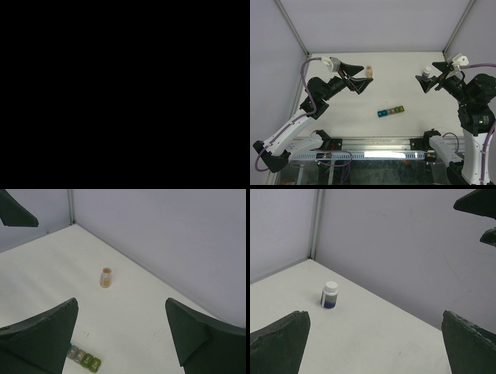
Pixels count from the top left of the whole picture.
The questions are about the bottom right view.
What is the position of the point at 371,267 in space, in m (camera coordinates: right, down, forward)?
(-0.007, -0.056, 0.922)

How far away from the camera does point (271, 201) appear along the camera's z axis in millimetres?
738

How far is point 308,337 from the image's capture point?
643 millimetres

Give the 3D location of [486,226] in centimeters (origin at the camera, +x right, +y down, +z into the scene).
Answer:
(33.8, -16.3, 67.8)

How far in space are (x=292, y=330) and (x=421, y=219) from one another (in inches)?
28.00

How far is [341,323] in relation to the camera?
0.722 m

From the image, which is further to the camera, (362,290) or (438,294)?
(362,290)

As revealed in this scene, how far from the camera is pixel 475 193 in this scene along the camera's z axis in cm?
33.4

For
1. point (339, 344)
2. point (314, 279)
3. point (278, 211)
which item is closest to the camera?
point (339, 344)

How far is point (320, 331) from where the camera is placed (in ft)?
2.205

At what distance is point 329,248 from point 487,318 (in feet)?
2.202

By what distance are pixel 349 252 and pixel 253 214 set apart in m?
0.372

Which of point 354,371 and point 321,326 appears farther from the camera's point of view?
point 321,326

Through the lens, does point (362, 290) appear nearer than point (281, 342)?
No

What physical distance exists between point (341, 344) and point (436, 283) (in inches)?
15.64

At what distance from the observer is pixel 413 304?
894mm

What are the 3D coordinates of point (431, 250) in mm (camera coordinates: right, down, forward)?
(201, -107, 784)

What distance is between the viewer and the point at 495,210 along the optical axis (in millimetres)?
346

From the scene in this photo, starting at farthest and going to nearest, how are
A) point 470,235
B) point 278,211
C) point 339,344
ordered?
point 278,211, point 470,235, point 339,344

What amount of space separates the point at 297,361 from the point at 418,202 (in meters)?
0.715

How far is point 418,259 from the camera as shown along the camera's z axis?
0.817 m

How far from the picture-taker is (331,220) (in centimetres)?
92.9

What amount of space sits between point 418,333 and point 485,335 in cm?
70.7
